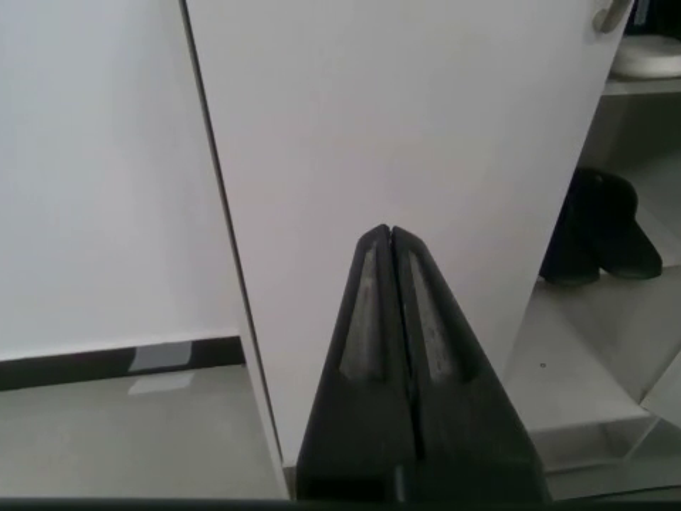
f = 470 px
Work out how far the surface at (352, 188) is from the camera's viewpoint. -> 398 mm.
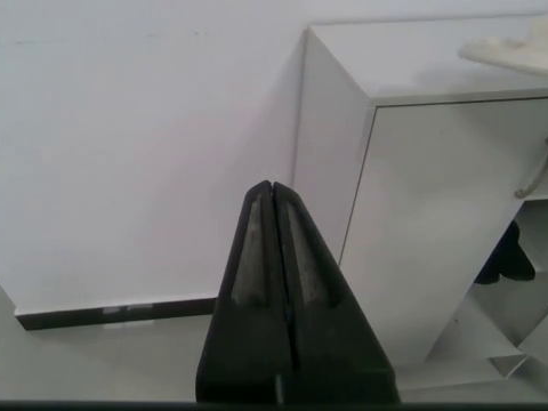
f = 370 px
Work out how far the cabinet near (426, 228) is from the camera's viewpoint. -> 573 mm.
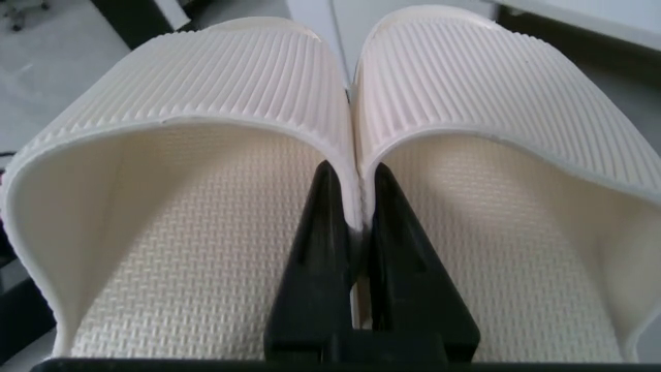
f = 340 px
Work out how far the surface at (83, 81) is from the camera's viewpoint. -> 1970 mm.
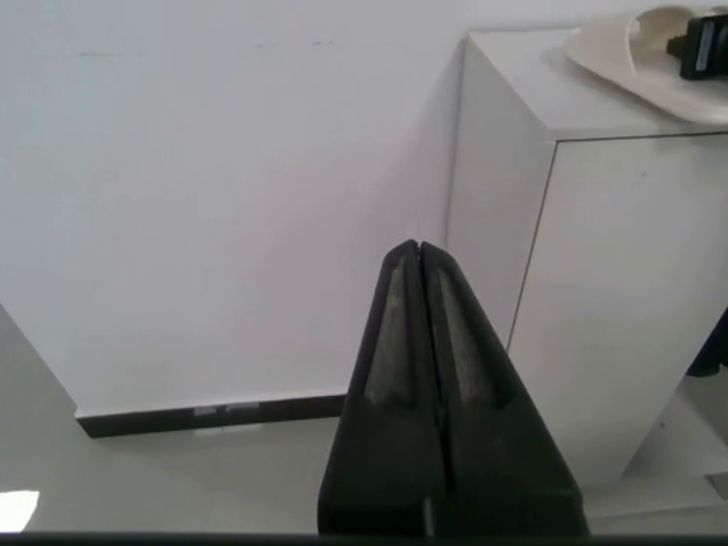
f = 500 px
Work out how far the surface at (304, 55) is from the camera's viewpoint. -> 593 mm.
